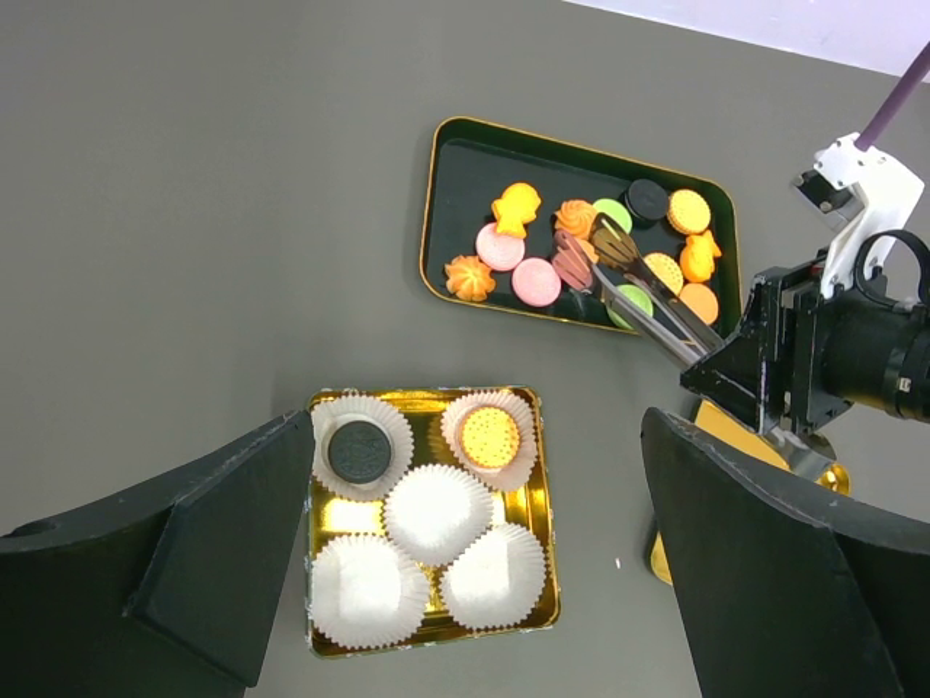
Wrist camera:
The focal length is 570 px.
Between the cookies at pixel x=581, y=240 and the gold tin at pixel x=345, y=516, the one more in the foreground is the gold tin.
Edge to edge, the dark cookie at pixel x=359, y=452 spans 4 centimetres.
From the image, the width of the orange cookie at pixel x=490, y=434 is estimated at 5 centimetres.
